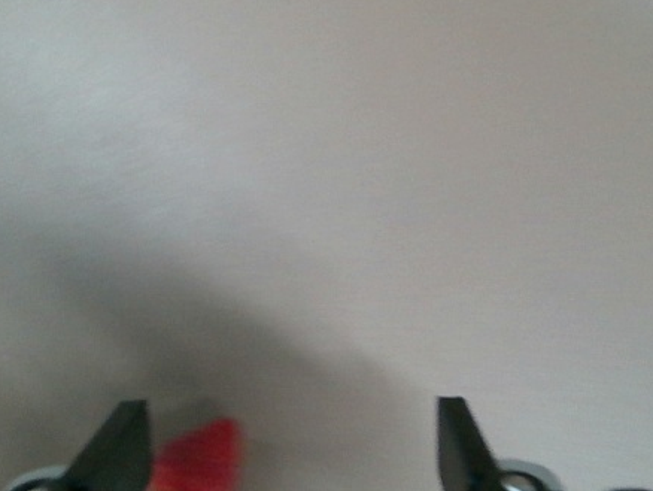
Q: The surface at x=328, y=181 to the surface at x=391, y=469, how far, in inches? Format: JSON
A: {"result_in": 4.6}
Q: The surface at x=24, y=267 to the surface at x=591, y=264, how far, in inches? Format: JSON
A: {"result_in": 9.3}
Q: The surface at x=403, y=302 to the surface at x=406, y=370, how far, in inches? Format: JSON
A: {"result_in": 1.0}
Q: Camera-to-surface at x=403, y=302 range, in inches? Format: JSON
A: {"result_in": 9.2}
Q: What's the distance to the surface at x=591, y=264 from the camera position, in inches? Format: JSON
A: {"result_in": 9.1}
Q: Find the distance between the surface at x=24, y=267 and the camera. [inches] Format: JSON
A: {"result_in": 9.7}
